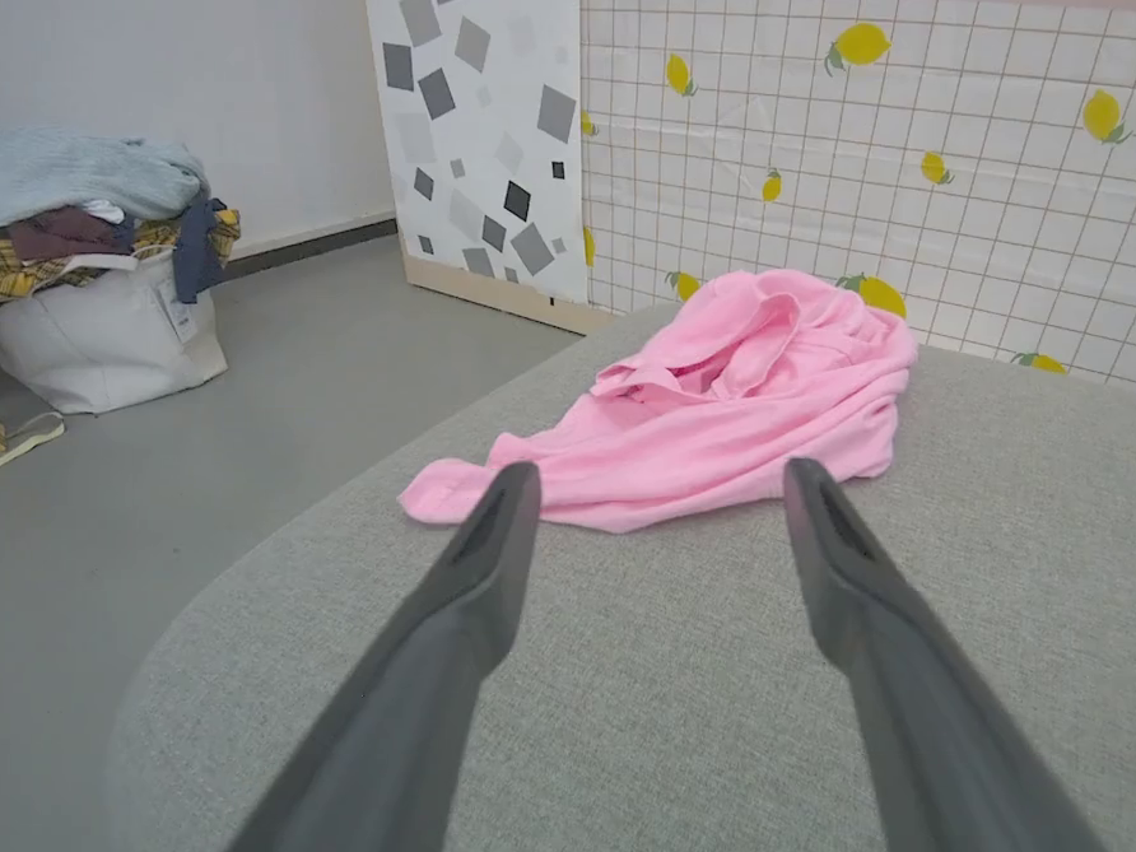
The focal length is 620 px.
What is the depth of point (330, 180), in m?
1.694
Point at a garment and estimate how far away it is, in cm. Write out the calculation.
Pixel: (706, 408)
Endpoints: (493, 444), (916, 349)
Size in the image = √((916 - 493)² + (444 - 349)²) = 434 px
Actual size ≈ 24.3 cm
Depth = focal length × actual size / size in the image = 620 × 24.3 / 434 = 34.7 cm
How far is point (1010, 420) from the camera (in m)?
0.376
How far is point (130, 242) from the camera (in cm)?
100.1
